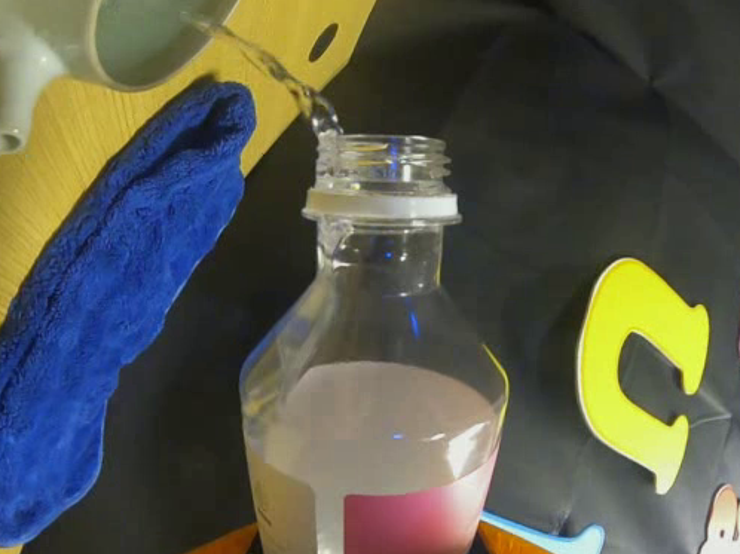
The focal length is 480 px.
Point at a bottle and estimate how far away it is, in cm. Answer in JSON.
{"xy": [375, 388], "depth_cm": 8.0}
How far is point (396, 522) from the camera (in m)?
0.080
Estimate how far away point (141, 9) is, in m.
0.095
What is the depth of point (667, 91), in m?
0.510
